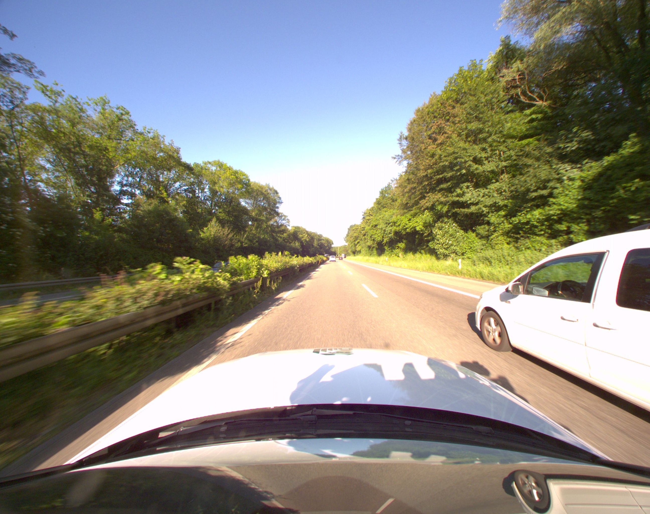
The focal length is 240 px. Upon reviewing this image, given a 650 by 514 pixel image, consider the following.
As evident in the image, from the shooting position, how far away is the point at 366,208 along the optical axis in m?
76.3

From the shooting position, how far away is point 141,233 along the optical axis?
82.6 feet

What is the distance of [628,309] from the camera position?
7.06 feet

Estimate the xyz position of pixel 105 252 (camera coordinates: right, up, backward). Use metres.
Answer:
(-19.01, 0.26, -20.68)

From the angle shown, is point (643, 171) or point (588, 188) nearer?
point (643, 171)

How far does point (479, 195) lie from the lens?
19174 mm

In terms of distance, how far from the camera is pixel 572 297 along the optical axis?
2.45 m

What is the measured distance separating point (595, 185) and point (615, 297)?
13107mm

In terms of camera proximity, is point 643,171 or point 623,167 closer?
point 643,171

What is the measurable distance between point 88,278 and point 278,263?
47.4 feet

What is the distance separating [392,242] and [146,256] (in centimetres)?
3825

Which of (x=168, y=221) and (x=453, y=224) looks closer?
(x=453, y=224)

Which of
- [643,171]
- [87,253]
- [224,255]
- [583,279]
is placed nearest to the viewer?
[583,279]

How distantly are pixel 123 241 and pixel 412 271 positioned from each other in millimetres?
28707

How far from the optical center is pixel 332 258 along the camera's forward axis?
70029 millimetres

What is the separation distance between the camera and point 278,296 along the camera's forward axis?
31.1 feet

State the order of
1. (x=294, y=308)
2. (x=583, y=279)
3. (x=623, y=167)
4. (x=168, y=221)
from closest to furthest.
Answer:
1. (x=583, y=279)
2. (x=294, y=308)
3. (x=623, y=167)
4. (x=168, y=221)

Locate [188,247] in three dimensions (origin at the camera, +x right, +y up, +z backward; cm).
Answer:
(-1949, 114, -3351)

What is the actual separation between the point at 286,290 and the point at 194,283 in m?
6.02

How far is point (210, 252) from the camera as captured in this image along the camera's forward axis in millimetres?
38084

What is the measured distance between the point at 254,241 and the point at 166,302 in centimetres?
5463

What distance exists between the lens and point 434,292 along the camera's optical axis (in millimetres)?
9514

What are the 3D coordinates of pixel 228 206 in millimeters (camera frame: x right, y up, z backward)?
(-25408, 12246, -61420)
